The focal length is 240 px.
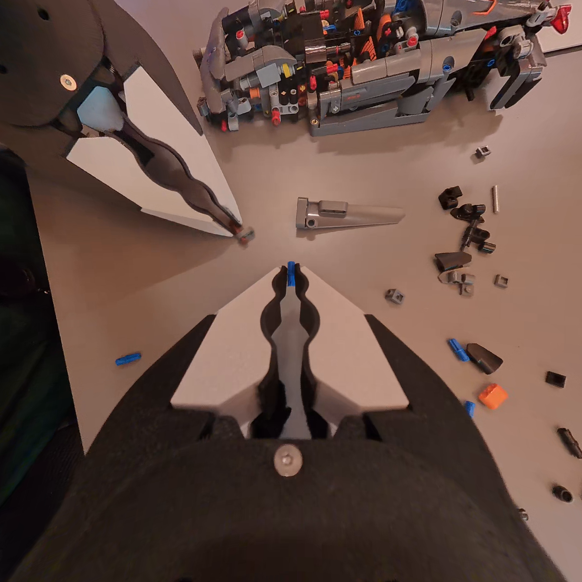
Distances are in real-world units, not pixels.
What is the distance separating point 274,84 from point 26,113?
16.4cm

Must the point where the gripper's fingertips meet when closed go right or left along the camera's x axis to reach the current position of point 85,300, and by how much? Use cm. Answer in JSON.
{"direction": "left", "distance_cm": 16.5}

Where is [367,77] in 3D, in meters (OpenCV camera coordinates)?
(0.056, -0.156, 0.178)

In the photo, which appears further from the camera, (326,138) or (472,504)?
(326,138)

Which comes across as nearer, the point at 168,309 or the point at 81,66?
the point at 81,66

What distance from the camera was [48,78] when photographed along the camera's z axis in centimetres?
11.6

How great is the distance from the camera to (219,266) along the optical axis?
19.6 cm

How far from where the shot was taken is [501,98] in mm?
203

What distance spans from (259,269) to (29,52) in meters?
0.154

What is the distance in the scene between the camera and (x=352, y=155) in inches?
8.44

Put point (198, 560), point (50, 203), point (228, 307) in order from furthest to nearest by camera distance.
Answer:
point (50, 203) > point (228, 307) > point (198, 560)

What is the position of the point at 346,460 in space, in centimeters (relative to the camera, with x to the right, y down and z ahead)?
(1.1, 3.4, 4.9)

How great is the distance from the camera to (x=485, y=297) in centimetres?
17.8

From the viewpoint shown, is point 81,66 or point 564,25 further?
point 564,25

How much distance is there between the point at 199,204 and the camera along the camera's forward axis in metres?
0.211

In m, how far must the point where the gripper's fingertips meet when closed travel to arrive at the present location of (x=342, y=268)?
0.055

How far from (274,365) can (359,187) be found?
183 mm

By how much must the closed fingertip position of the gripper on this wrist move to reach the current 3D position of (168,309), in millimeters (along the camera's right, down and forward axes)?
(-96, 30, 37)

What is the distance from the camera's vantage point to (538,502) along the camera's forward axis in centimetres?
14.7

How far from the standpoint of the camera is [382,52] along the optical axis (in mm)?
193

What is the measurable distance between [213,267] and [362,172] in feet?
0.490

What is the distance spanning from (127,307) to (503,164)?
328mm

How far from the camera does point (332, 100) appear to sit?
0.624 ft

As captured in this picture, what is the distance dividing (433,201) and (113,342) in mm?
275

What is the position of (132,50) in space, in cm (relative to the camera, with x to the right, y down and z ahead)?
(-8.2, -12.4, 12.6)

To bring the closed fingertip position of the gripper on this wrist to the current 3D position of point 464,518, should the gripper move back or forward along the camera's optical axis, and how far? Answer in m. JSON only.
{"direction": "back", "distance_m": 0.110}

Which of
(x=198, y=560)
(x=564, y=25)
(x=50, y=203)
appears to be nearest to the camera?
(x=198, y=560)
